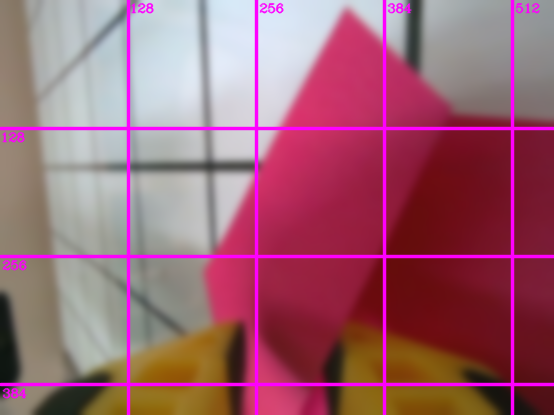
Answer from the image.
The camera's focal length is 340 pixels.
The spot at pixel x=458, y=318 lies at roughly eight centimetres from the camera.
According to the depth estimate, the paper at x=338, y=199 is seven centimetres from the camera.
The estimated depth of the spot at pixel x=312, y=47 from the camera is eleven centimetres.
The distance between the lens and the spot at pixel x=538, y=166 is seven centimetres.
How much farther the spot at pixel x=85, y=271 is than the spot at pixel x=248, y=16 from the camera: twenty-seven centimetres.
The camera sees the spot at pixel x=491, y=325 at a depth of seven centimetres.
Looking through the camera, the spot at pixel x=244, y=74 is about fourteen centimetres away.
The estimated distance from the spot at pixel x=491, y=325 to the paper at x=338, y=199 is four centimetres.
